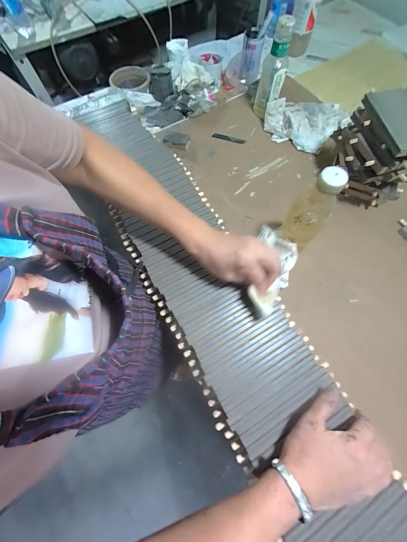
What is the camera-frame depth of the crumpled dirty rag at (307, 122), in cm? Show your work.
Opposite edges: (264, 116), (348, 125)
Actual size across the view ≈ 24.2 cm
Size in pixels = √((348 - 264)² + (125 - 116)²) = 84 px
Focal length ≈ 220 px
Depth = focal length · actual size / size in pixels = 220 · 24.2 / 84 = 63.4 cm
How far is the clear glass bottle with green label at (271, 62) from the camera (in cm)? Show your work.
Opposite edges: (286, 14), (262, 120)
Actual size across the view ≈ 28.5 cm
Size in pixels = √((286 - 262)² + (120 - 14)²) = 109 px
Depth = focal length · actual size / size in pixels = 220 · 28.5 / 109 = 57.5 cm
